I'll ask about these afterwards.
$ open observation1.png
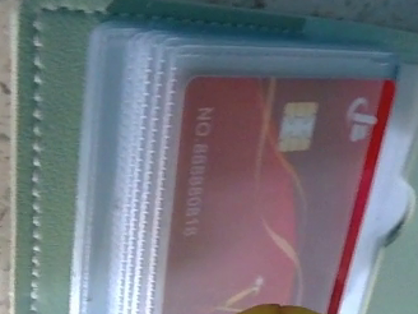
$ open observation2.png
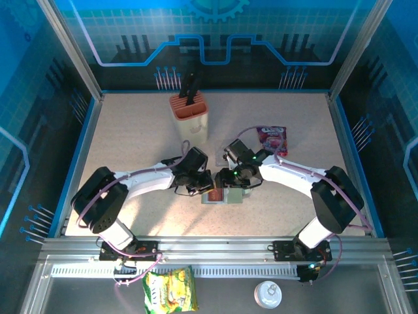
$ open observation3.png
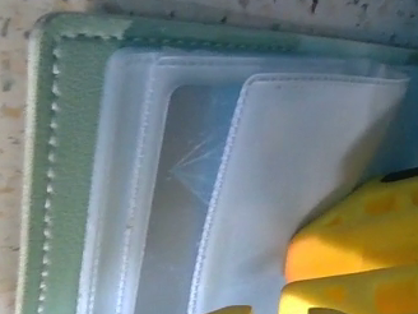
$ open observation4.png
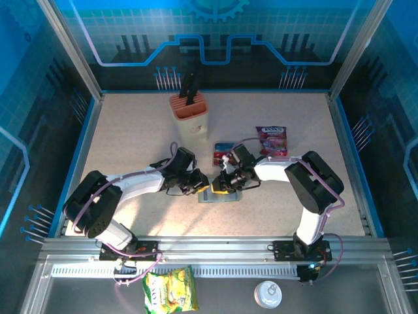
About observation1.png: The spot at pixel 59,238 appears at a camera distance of 10 centimeters.
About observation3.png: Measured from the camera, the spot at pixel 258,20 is 11 centimeters away.
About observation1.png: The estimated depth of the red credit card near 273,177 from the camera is 11 centimeters.
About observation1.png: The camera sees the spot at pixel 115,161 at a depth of 9 centimeters.
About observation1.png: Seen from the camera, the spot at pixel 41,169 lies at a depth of 9 centimeters.
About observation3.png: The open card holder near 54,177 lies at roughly 9 centimeters from the camera.
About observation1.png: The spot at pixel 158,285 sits 11 centimeters from the camera.
